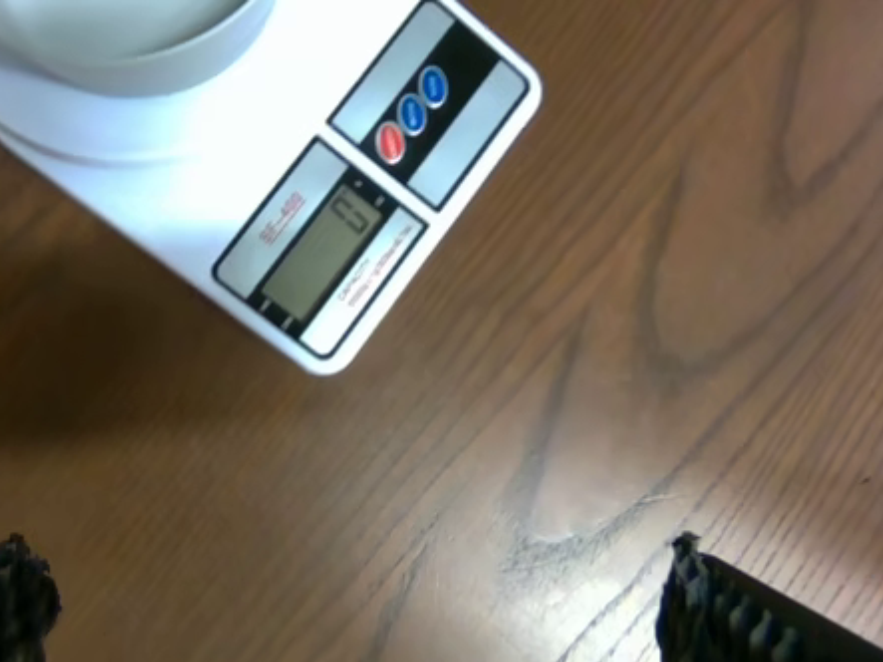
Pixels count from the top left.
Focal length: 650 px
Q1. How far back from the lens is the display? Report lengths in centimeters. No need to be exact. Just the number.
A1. 25

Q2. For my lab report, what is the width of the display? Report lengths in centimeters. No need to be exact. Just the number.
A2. 2

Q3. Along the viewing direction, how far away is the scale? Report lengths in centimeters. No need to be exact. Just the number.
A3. 24

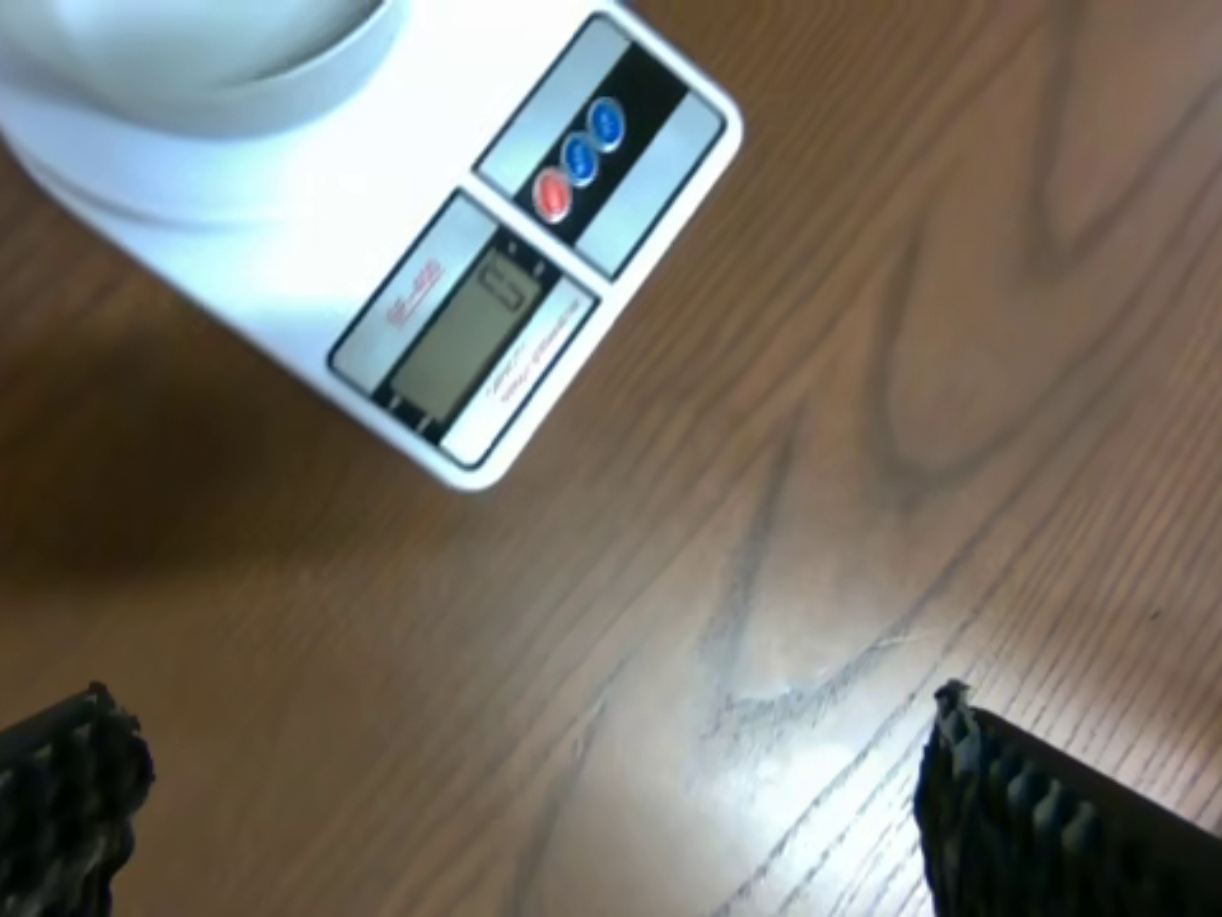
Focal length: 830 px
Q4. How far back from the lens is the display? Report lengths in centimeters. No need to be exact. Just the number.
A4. 25

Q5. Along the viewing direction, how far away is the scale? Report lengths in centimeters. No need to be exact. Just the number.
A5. 25

